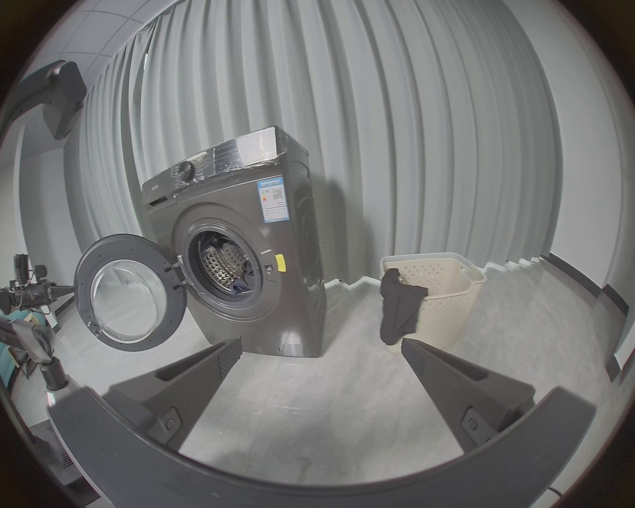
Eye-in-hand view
Input: From the camera's point of view, is pixel (256,227) or pixel (404,138) farther away?
[A] pixel (256,227)
[B] pixel (404,138)
Output: B
Input: From the camera's point of view, is pixel (391,385) or pixel (455,122) farther away?
[A] pixel (455,122)
[B] pixel (391,385)
Output: A
Input: From the camera's point of view, is pixel (426,203) or pixel (251,388) farther away?
[A] pixel (426,203)
[B] pixel (251,388)
Output: A
